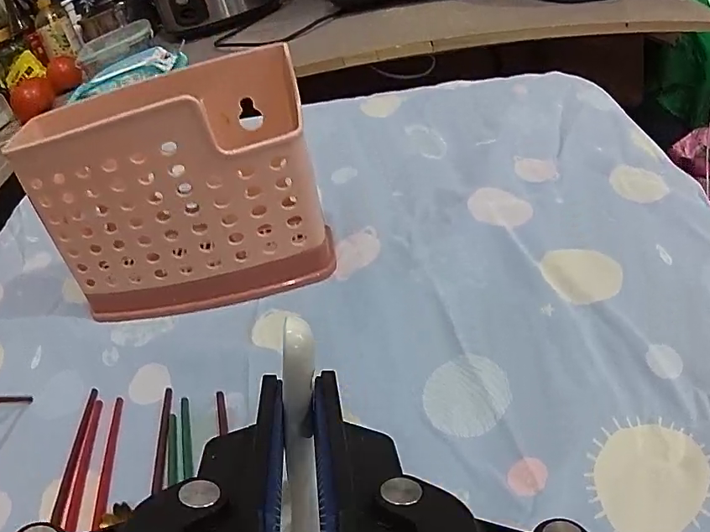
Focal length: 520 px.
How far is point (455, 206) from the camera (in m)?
0.362
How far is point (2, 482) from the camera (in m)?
0.271
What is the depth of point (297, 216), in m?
0.326
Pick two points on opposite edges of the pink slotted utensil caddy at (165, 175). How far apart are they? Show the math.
True span ≈ 15.8 cm
Edges: (141, 82), (200, 308)
Apparent span = sqrt((200 - 141)^2 + (308 - 82)^2) = 234 px
